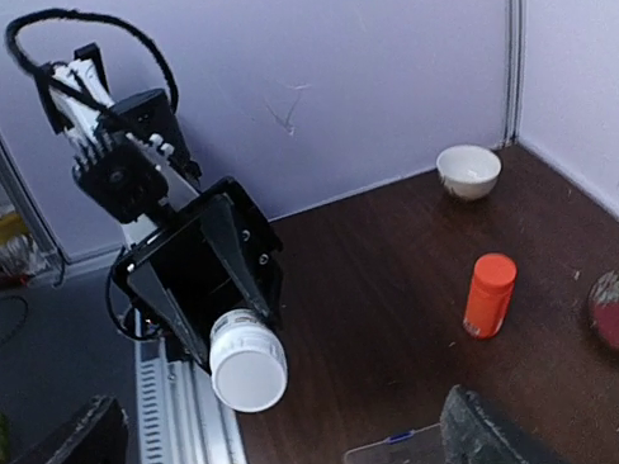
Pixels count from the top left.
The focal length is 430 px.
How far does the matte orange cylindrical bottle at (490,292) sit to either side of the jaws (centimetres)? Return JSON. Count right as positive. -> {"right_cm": 24.3}
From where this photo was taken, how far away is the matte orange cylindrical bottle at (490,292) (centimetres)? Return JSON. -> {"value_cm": 44.8}
